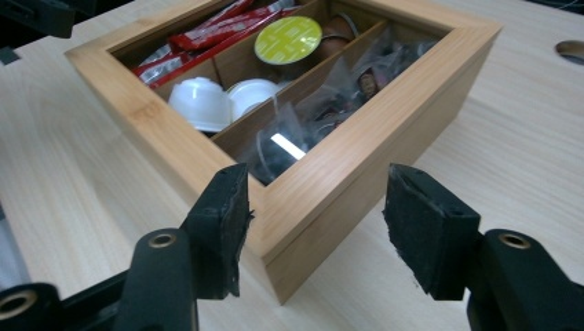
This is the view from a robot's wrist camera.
How far is the point at column 141, row 113 away from the point at column 569, row 272? Give it in centimetres. Round it.
Answer: approx. 28 centimetres
Could you check if the yellow-green capsule at column 288, row 39 is closer to the camera than 50 centimetres?
Answer: yep
